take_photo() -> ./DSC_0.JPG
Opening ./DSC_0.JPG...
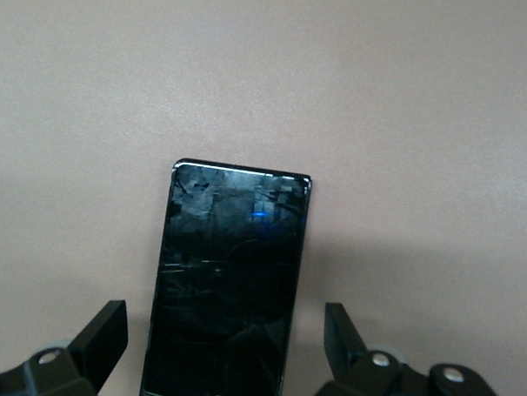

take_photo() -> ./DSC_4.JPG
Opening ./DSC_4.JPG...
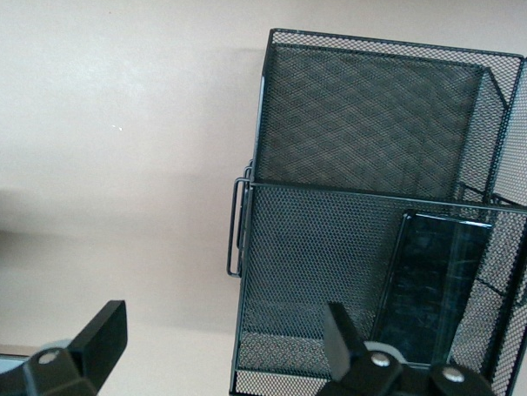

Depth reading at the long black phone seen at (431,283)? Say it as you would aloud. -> Twenty-nine centimetres
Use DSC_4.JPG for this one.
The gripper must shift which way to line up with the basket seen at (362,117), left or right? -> Right
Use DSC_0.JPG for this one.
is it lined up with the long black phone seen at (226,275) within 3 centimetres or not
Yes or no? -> Yes
